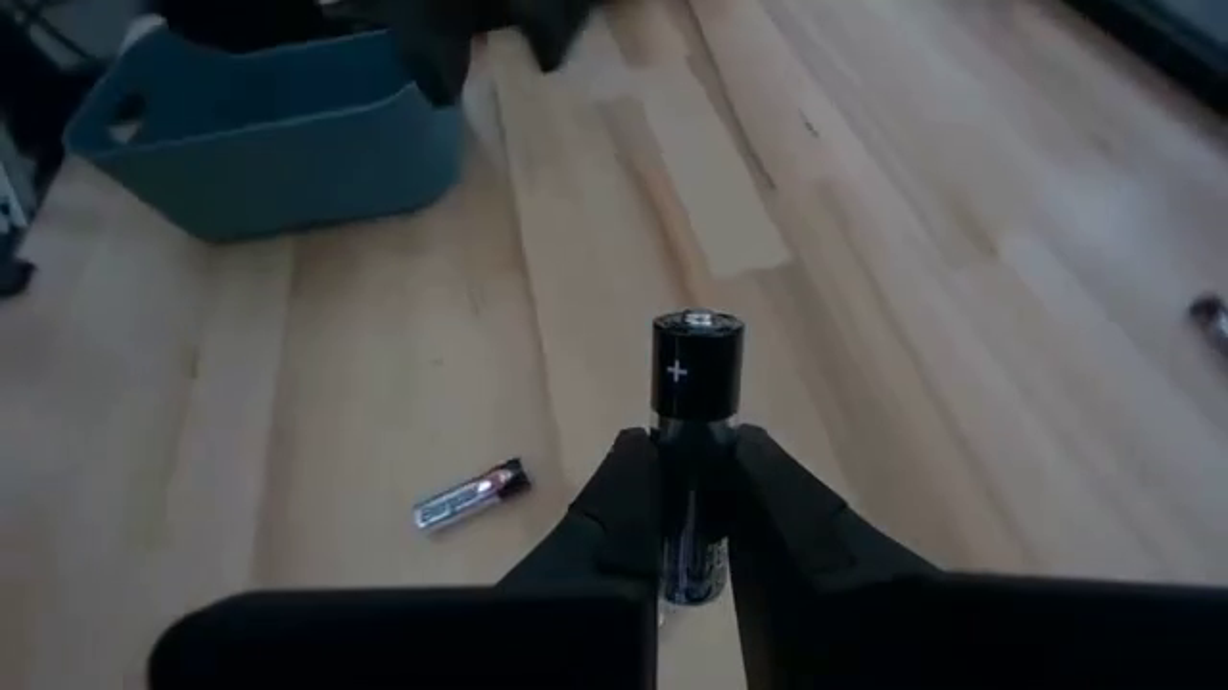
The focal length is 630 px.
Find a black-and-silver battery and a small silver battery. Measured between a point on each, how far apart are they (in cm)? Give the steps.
Black-and-silver battery: pixel (697, 334), depth ≈ 9.3 cm
Small silver battery: pixel (488, 489), depth ≈ 26.4 cm
Gap across the image ≈ 9.1 cm
Depth gap = 26.4 - 9.3 = 17.1 cm
Distance = √(gap across the image² + depth gap²) = √(9.1² + 17.1²) = 19.4 cm
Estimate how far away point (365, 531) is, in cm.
26.5
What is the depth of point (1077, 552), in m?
0.224
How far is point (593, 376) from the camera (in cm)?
29.5
